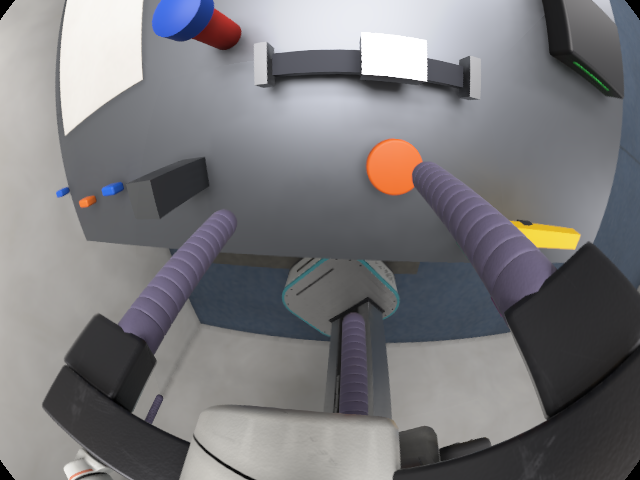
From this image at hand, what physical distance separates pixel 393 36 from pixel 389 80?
0.180 feet

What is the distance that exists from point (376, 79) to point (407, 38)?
63 mm

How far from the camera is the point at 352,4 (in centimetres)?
19.7

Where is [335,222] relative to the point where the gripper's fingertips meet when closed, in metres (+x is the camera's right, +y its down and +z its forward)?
(0.016, -0.030, 0.223)

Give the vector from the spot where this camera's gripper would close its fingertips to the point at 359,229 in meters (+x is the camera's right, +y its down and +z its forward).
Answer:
(0.054, -0.019, 0.224)

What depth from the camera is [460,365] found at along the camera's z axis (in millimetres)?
1382

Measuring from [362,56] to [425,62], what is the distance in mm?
68

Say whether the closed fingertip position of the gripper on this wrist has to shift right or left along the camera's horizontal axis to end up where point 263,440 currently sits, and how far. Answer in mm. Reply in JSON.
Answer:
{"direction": "left", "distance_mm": 18}

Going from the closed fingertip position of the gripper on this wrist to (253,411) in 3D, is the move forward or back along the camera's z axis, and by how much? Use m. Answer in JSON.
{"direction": "back", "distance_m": 0.107}

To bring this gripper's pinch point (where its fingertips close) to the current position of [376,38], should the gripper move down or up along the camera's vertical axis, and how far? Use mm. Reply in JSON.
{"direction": "up", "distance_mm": 210}

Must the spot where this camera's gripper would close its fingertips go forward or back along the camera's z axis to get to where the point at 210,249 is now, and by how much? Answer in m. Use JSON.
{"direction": "back", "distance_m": 0.039}

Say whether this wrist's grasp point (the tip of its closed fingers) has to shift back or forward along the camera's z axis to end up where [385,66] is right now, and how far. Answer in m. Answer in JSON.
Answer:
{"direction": "forward", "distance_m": 0.047}

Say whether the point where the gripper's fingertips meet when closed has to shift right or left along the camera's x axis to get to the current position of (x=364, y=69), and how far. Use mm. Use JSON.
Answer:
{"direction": "right", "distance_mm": 38}

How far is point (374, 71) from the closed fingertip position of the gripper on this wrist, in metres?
0.19

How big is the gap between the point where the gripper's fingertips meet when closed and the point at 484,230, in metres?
0.10

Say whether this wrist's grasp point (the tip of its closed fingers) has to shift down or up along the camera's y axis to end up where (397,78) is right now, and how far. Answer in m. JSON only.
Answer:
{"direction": "up", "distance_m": 0.175}

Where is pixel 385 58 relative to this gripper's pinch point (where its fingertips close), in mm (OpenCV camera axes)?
(59, -189, 43)

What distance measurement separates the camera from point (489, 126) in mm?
256

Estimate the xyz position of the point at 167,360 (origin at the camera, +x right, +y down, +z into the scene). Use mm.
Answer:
(-1112, 878, 1294)

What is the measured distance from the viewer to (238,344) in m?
1.65
